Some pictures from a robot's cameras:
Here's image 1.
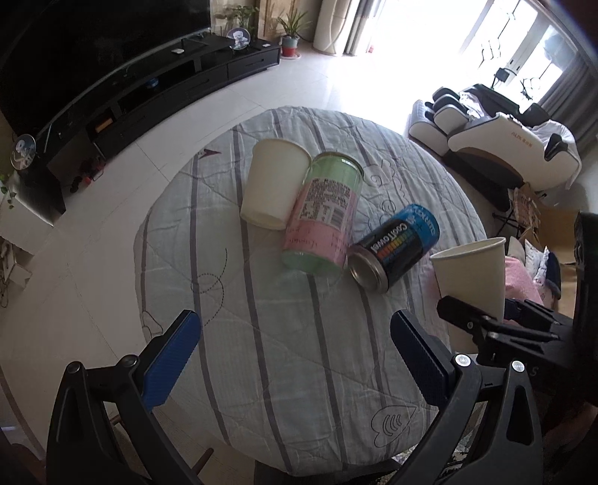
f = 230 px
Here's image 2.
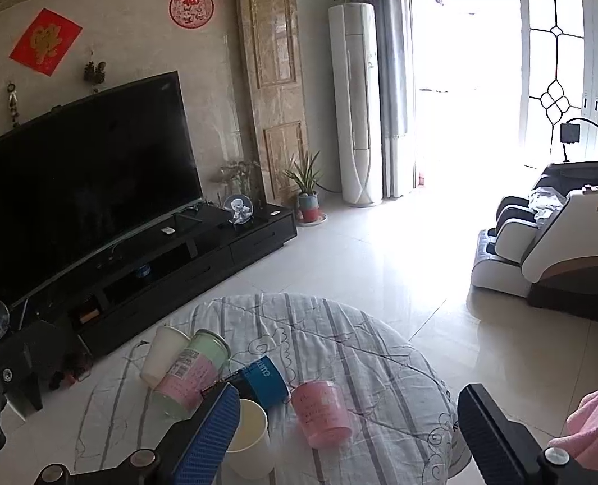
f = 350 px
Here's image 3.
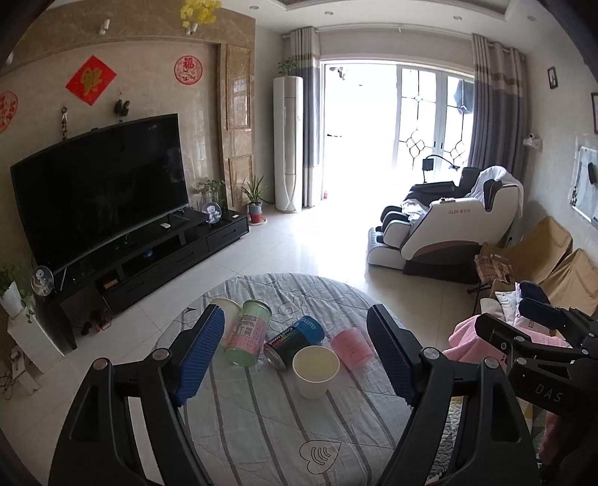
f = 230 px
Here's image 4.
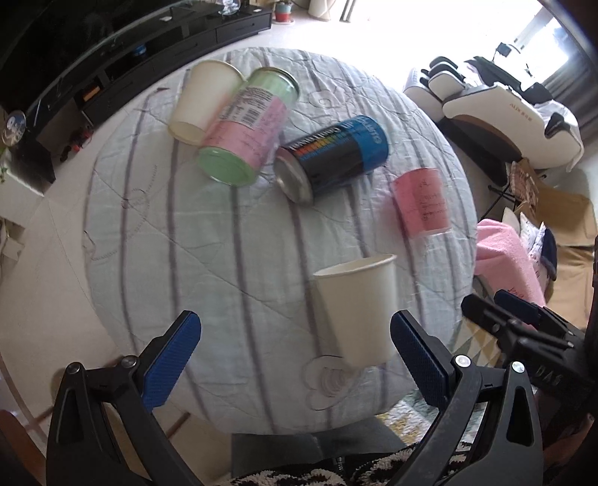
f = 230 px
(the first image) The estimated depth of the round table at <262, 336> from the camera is 22.9 cm.
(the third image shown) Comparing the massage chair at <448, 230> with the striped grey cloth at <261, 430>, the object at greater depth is the massage chair.
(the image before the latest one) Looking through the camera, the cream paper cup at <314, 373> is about 33.1 cm away.
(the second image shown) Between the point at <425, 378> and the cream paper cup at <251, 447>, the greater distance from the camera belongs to the point at <425, 378>.
